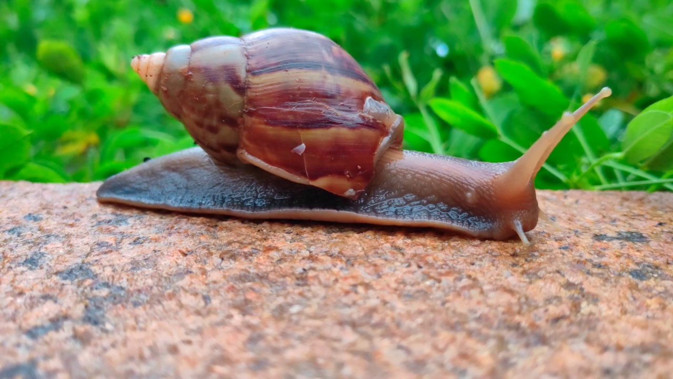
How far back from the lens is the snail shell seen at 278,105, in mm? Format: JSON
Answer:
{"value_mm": 145}
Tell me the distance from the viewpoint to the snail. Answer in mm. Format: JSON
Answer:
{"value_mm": 144}
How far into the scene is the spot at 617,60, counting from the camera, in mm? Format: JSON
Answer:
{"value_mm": 205}
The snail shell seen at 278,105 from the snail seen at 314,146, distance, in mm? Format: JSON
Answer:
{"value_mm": 13}
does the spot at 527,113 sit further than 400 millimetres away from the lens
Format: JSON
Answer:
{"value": false}
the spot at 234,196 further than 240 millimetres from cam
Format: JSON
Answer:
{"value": false}
